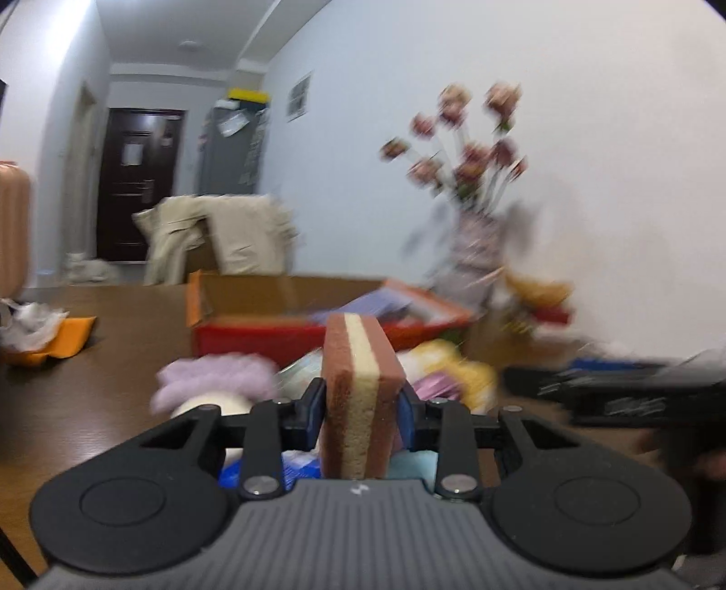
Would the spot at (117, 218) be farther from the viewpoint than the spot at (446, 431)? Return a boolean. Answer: true
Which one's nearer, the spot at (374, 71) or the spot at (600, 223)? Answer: That's the spot at (600, 223).
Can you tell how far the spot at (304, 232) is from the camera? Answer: Maybe 201 centimeters.
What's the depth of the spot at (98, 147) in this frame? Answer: Around 303 centimeters.
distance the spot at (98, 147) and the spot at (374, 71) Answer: Best guess: 394 centimeters.
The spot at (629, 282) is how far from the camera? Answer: 58 centimeters.
